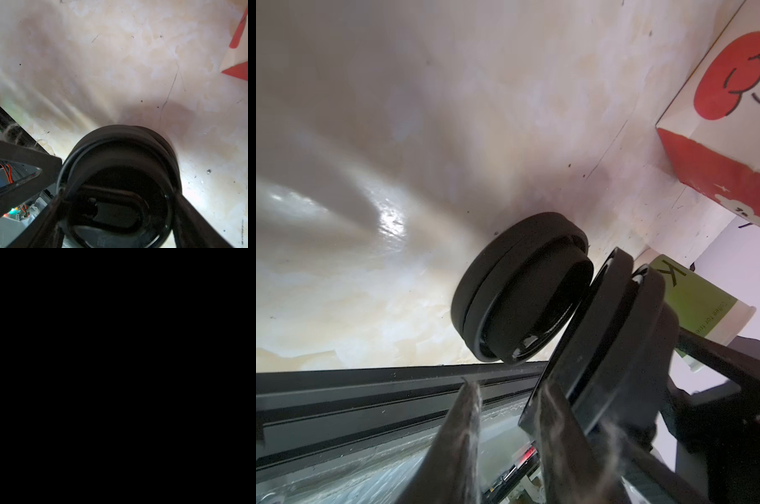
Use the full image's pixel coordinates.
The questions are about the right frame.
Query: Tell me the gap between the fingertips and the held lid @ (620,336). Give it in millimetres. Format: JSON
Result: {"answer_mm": 44}
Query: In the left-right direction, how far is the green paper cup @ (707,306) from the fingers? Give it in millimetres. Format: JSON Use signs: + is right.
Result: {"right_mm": 202}
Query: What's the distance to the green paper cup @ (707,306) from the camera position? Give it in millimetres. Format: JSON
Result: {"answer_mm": 283}
